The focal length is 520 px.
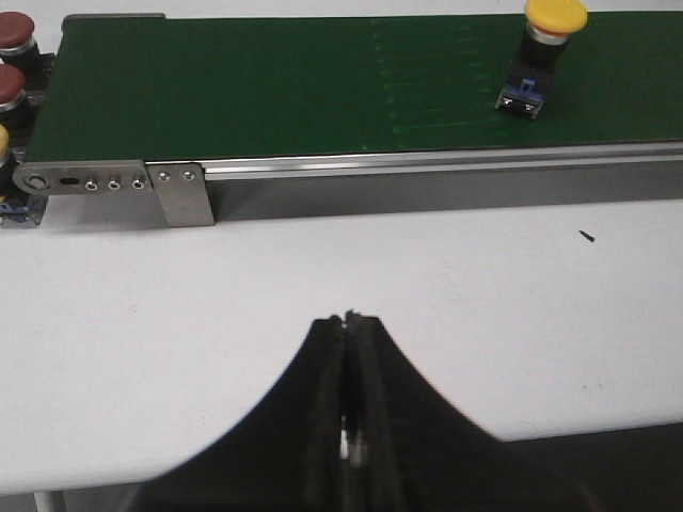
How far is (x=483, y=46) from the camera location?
1.360 ft

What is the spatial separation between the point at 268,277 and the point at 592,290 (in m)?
0.232

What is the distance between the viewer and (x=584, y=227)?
408 mm

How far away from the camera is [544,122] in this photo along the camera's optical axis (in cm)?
37.1

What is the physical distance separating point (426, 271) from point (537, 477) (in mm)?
320

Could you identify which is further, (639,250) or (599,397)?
(639,250)

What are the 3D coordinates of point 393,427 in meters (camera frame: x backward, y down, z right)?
(-0.074, 0.027, 0.007)

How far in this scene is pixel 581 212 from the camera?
41.7 cm

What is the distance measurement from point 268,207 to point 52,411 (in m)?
0.193

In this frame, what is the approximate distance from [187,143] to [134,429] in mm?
179

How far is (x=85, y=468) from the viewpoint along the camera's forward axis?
0.976 feet

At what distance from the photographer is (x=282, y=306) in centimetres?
35.9

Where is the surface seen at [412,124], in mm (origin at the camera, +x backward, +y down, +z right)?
(-365, -75, 49)

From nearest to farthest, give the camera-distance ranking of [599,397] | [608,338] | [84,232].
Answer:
[599,397] < [608,338] < [84,232]

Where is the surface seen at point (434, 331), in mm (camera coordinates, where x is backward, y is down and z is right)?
(-354, 67, 62)

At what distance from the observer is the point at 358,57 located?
0.402 meters

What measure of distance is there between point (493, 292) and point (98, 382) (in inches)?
10.47

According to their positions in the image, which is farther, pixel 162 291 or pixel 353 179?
pixel 353 179

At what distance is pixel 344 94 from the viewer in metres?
0.378

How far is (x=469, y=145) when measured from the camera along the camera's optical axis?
0.356 m

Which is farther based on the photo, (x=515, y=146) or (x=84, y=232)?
(x=84, y=232)

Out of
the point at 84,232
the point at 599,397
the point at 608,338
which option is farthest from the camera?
the point at 84,232

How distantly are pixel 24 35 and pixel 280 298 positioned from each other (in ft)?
0.897
